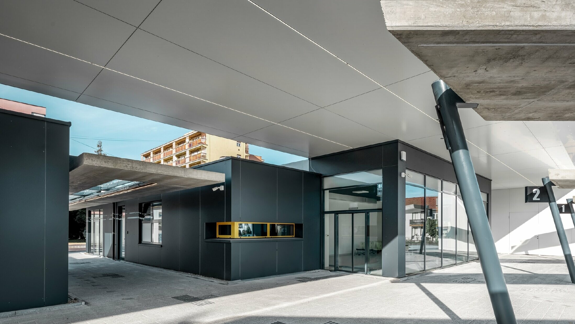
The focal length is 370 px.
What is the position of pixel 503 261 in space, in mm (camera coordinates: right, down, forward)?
(9528, 4382, 16531)

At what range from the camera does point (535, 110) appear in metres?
3.33

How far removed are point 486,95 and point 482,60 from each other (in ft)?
2.32

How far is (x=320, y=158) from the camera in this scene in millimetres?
13492

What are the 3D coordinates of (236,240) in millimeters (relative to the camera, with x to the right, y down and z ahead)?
(-1366, 2088, 10016)

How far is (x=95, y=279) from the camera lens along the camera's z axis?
1057cm

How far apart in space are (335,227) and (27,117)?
907 centimetres

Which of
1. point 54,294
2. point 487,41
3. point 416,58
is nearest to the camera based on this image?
point 487,41

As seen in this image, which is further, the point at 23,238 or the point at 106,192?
the point at 106,192

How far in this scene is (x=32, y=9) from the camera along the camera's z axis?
4371mm

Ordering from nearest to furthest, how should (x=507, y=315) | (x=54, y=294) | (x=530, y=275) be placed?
(x=507, y=315)
(x=54, y=294)
(x=530, y=275)

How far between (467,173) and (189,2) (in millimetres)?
3533

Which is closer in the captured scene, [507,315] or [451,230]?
[507,315]

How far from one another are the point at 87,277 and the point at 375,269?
337 inches

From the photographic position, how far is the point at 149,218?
14.3m

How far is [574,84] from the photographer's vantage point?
276 cm

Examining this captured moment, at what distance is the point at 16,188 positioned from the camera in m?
6.54

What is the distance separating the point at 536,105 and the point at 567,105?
26cm

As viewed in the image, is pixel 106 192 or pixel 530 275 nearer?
pixel 530 275

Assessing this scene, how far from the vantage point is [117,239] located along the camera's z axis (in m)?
16.6

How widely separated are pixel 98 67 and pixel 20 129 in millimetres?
2001

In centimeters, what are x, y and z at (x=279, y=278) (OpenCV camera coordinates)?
(-23, 330, 1066)

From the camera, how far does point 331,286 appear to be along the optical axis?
927 centimetres
